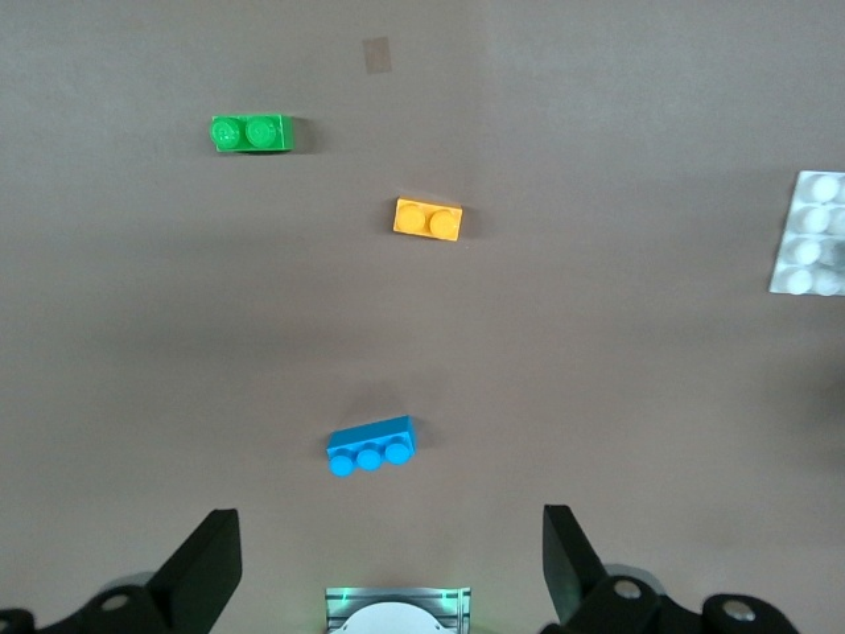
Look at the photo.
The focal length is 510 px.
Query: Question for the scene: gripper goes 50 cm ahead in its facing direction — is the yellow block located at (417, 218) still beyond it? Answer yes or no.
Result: no
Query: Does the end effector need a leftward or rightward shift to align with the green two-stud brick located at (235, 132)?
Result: left
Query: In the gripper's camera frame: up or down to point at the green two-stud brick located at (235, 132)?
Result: up
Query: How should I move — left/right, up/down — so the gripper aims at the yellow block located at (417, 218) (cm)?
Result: right: 0.2 cm and up: 13.1 cm
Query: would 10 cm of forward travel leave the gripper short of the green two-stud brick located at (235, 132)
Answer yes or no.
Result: yes
